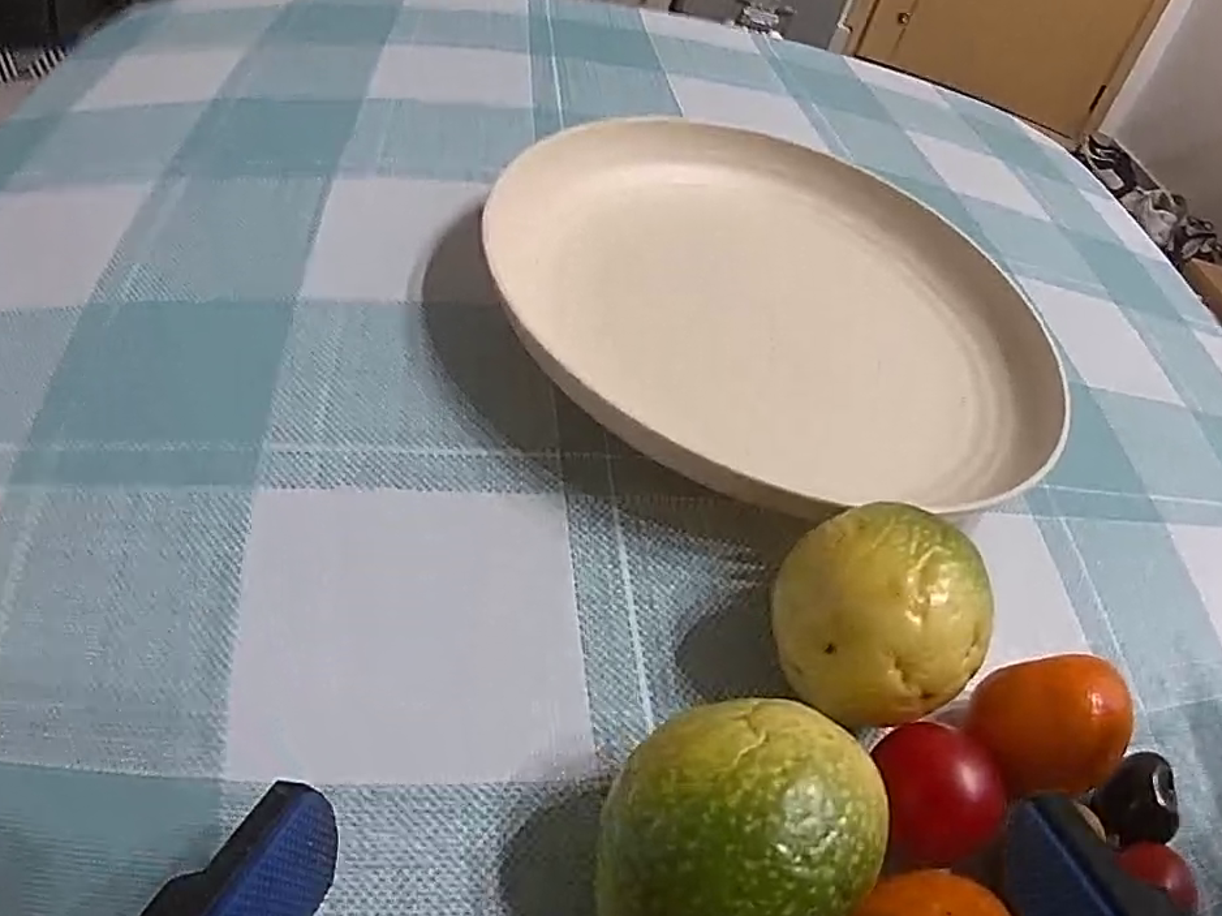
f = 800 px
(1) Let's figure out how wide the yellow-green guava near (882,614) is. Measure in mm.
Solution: It measures about 51 mm.
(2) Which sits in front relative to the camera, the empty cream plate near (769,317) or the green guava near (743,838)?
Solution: The green guava is in front.
